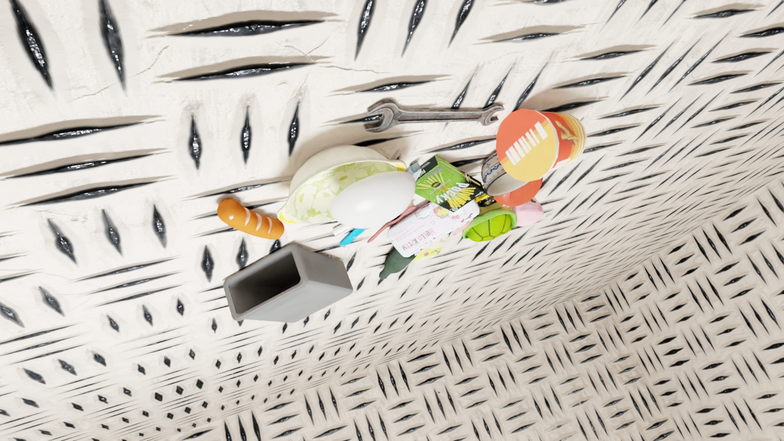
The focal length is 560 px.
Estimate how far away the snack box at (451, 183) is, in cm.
107.8
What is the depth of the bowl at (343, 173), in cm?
89.8
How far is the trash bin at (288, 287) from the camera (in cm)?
122.8
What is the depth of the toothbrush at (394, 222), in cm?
122.1
